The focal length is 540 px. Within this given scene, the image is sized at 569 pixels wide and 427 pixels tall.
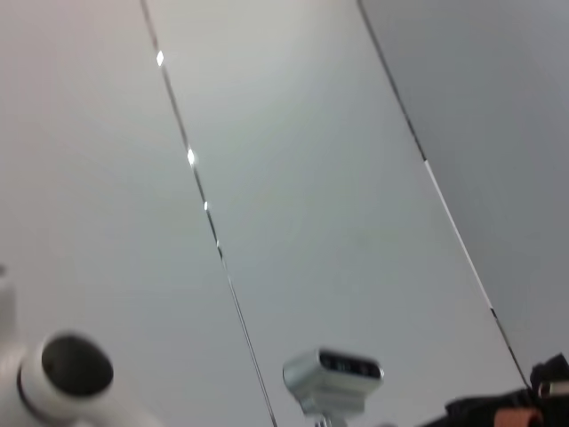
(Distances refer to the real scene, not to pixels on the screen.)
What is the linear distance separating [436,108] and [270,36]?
1.116ft

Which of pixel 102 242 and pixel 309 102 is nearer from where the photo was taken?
pixel 102 242

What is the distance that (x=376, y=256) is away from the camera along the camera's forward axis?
926mm

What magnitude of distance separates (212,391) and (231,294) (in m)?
0.150

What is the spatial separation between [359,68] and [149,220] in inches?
19.01

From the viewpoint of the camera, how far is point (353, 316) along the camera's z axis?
892mm

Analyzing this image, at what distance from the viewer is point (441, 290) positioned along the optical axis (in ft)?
3.026

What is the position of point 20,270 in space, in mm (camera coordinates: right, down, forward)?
(-408, 85, 824)

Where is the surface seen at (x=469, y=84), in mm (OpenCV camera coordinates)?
(284, -205, 859)

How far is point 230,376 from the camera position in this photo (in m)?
0.837

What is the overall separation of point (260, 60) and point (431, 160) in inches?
14.42

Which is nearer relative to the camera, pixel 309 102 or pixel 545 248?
pixel 545 248

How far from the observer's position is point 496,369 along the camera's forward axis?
894 millimetres

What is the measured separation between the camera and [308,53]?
102.2cm

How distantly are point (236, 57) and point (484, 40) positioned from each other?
432 mm

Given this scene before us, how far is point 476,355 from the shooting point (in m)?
0.897

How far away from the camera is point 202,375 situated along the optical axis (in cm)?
83.3

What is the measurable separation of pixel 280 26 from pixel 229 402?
682 millimetres

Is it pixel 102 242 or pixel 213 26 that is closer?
pixel 102 242

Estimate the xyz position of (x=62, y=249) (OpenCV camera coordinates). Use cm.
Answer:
(-35.5, 5.4, 84.6)

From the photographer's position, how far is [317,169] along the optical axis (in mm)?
957
